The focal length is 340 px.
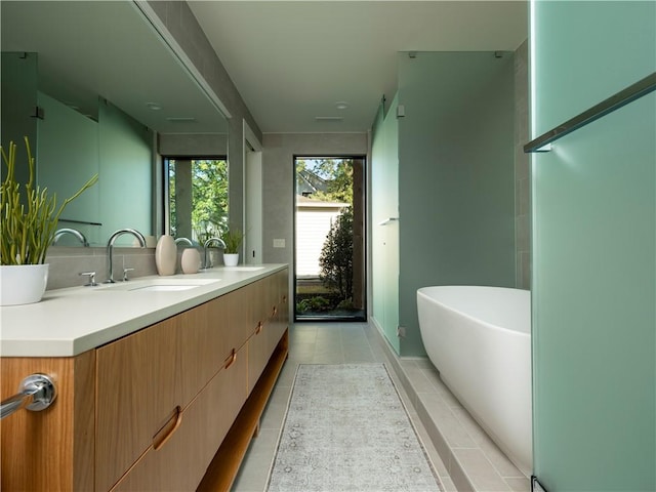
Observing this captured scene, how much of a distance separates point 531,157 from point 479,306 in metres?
1.57

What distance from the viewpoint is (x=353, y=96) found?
3396 millimetres

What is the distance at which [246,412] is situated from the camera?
5.92 feet

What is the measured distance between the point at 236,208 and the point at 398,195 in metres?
1.52

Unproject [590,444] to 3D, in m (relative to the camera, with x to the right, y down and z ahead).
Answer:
(0.61, 0.46, 0.79)

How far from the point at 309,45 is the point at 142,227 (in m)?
1.79

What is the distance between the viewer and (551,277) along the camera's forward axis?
3.08 feet

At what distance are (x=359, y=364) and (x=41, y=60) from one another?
2.64m

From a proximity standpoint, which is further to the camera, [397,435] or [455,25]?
[455,25]

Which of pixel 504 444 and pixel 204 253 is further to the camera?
pixel 204 253

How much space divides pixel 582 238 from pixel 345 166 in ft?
12.7

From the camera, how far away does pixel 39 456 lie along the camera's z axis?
1.53 feet

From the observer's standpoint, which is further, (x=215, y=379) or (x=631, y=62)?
(x=215, y=379)

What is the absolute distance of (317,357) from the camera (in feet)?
9.98

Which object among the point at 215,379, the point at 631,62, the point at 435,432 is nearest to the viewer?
the point at 631,62

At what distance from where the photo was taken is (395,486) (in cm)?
136

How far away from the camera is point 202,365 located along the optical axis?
0.96m

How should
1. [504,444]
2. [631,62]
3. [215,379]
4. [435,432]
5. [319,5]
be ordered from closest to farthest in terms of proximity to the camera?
[631,62] → [215,379] → [504,444] → [435,432] → [319,5]

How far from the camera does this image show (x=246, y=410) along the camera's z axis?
1.83 meters

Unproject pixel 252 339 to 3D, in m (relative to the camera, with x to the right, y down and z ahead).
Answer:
(-0.37, 0.45, 1.65)

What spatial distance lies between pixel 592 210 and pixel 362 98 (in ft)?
9.86

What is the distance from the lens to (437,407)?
1.81 m

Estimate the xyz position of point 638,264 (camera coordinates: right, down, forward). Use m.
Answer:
(0.62, 0.04, 0.69)
